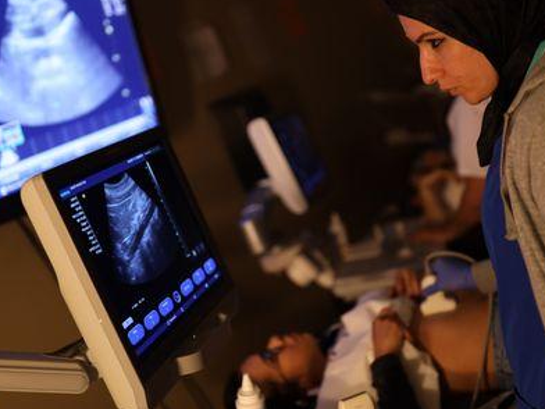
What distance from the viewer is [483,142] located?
127 cm

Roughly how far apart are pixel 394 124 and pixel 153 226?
2505 millimetres

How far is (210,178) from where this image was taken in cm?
248

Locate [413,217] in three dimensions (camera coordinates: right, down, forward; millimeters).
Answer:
(538, 50, 3085)

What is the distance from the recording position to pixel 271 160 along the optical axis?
221 centimetres

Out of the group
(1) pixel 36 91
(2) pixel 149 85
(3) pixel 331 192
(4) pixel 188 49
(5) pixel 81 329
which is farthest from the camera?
(3) pixel 331 192

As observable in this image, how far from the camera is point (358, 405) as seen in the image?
145 centimetres

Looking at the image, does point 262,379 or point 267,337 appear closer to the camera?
point 262,379

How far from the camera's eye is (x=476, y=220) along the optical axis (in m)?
2.68

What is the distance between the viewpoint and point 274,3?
310 cm

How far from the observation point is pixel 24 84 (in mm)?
1692

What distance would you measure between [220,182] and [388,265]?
1.90 ft

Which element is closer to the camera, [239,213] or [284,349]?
[284,349]

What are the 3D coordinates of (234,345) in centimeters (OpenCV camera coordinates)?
(-11, 42, 241)

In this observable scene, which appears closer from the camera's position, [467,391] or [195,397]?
[467,391]

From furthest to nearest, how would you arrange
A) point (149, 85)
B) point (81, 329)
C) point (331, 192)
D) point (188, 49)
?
point (331, 192) > point (188, 49) > point (149, 85) > point (81, 329)

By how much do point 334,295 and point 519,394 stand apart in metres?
1.13

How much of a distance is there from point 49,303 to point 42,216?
0.75 m

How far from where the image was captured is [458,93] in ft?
4.14

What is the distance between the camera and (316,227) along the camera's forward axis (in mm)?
3090

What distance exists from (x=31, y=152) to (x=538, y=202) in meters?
1.08

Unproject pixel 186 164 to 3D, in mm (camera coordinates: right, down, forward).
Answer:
(-252, -117, 2384)

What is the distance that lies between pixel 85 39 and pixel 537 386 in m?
1.25
